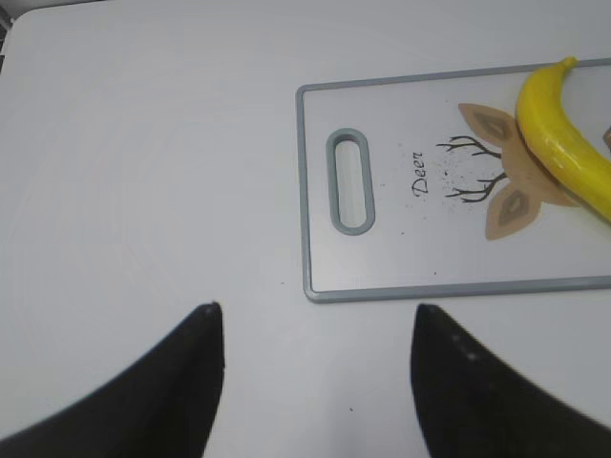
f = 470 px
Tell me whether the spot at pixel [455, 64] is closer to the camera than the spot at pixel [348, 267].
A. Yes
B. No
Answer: B.
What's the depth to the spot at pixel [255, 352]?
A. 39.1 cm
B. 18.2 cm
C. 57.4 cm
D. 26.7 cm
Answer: A.
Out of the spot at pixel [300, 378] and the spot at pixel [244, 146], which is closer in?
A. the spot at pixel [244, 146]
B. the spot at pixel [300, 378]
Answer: B.
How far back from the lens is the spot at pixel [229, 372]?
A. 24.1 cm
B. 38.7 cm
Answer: B.
